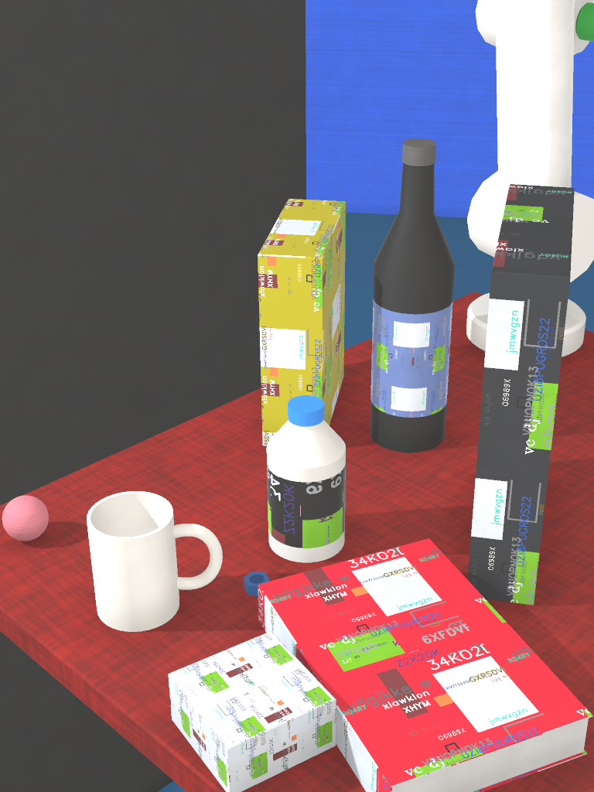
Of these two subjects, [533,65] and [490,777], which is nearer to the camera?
[490,777]

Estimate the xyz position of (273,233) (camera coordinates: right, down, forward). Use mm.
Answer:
(-23, -156, 1098)

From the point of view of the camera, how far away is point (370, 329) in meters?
3.518

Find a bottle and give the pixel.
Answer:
[412,315]

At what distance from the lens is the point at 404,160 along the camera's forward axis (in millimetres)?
1028

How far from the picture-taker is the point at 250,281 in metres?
1.657

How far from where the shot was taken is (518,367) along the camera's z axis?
32.57 inches

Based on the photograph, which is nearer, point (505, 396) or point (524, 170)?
point (505, 396)

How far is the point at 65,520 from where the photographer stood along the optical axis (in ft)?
3.393

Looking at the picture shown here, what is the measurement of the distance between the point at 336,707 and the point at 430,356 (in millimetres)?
411

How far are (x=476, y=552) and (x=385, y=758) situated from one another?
22.5cm

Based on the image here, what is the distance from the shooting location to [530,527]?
0.887 meters

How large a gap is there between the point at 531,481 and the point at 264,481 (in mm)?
305

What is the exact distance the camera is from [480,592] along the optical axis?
927 millimetres

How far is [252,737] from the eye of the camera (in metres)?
0.738

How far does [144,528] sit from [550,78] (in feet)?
2.068

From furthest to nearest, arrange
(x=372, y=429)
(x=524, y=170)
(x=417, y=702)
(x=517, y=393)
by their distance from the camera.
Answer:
1. (x=524, y=170)
2. (x=372, y=429)
3. (x=517, y=393)
4. (x=417, y=702)

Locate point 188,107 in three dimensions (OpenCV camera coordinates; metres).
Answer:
(-0.140, -0.371, 1.469)
